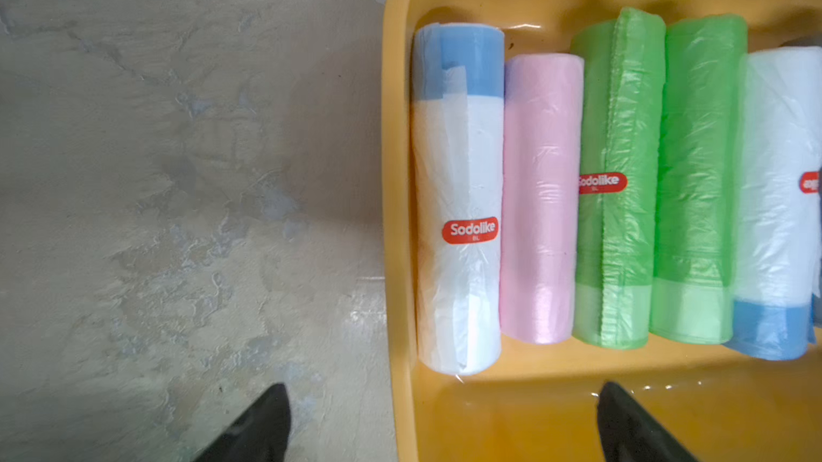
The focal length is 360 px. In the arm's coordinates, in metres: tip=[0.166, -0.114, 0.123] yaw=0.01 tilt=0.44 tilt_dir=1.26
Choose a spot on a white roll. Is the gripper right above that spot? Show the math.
White roll: pixel (458, 214)
Going straight down, the gripper lands at: (424, 305)
Gap right in the image: about 0.014 m
Gap up in the image: about 0.038 m
Image right, in the arm's axes = (cos(yaw), sin(yaw)) = (cos(0.01), sin(0.01)) = (1.000, 0.010)
Image up, in the arm's axes = (-sin(yaw), cos(yaw)) = (-0.010, 1.000)
Move = gap right * image right + gap up * image up = 0.014 * (1.000, 0.010) + 0.038 * (-0.010, 1.000) = (0.014, 0.038) m
Goal = tip + move = (0.166, -0.114) + (0.014, 0.038) = (0.180, -0.076) m
Length of the move = sqrt(0.014^2 + 0.038^2) = 0.040 m
Lined up (within 0.02 m)? 0.040 >= 0.02, so no
